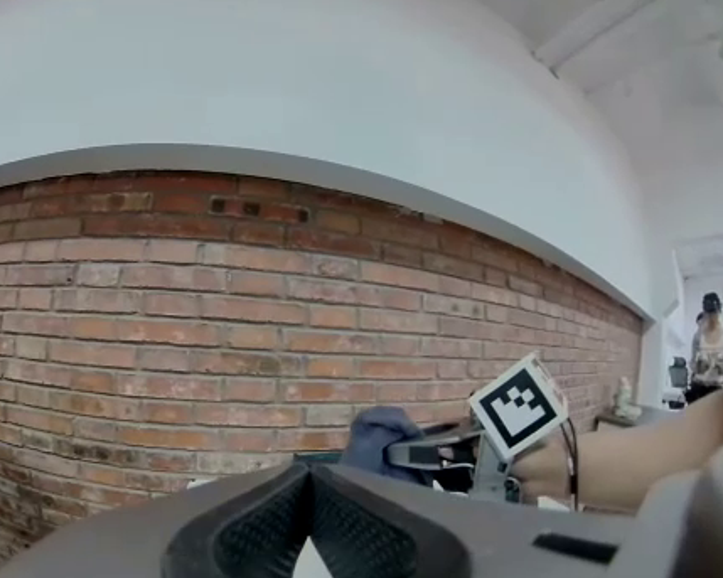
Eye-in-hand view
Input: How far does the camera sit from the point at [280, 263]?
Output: 21.8 in.
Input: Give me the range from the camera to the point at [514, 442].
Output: 7.3 in.
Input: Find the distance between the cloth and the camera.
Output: 10.5 in.
